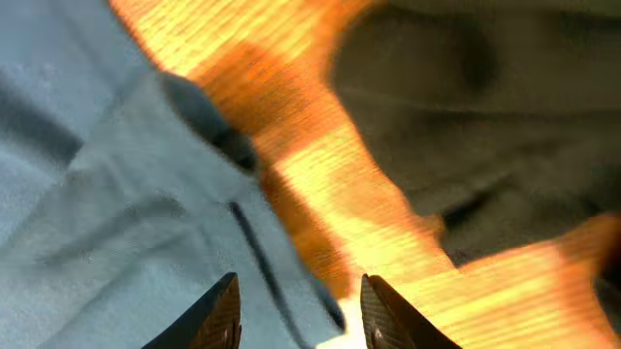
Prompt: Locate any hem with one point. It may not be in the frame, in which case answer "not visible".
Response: (277, 281)

